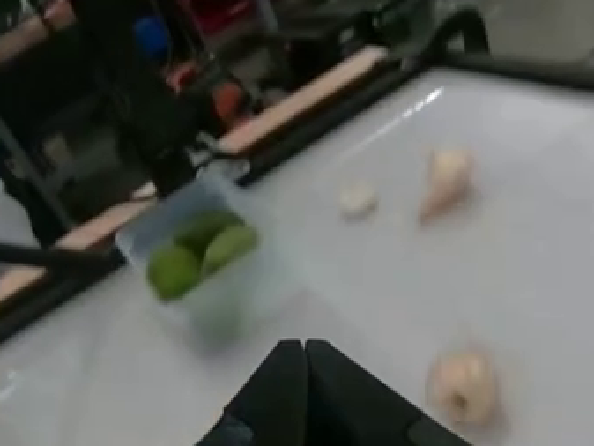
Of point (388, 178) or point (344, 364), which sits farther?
point (388, 178)

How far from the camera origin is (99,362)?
522mm

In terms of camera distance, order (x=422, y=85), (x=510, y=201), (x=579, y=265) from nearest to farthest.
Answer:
1. (x=579, y=265)
2. (x=510, y=201)
3. (x=422, y=85)

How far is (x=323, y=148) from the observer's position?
704mm

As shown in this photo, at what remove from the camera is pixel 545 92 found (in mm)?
614

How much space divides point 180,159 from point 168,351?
24.6 cm

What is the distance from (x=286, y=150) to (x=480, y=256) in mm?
324

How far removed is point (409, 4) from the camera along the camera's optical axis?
217.4 centimetres

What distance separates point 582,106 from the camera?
0.569 metres

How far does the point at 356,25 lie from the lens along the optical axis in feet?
6.887

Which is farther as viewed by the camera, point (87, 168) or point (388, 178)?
point (87, 168)

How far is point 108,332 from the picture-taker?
558 millimetres

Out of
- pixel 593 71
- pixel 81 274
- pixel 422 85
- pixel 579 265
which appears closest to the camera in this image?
pixel 579 265

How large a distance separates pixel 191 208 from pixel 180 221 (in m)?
0.017

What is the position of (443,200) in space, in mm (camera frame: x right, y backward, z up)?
(127, -517, 19)

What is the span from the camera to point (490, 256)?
0.450m

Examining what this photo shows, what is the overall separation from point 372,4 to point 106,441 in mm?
1995

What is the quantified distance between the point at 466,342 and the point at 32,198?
250.0 cm

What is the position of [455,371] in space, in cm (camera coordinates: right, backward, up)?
(8.9, -32.5, -8.4)

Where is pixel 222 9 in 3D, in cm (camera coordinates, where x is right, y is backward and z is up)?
(-45.2, -352.2, 127.8)

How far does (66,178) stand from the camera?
285.1 cm

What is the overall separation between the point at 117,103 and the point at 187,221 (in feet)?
0.462

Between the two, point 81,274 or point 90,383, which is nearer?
point 90,383
